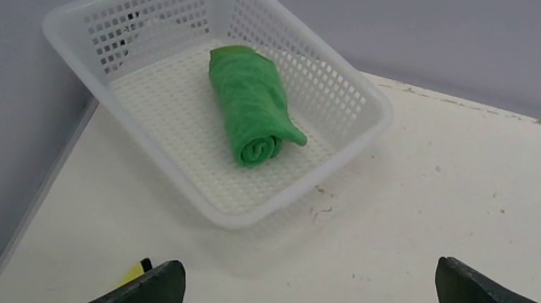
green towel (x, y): column 253, row 108
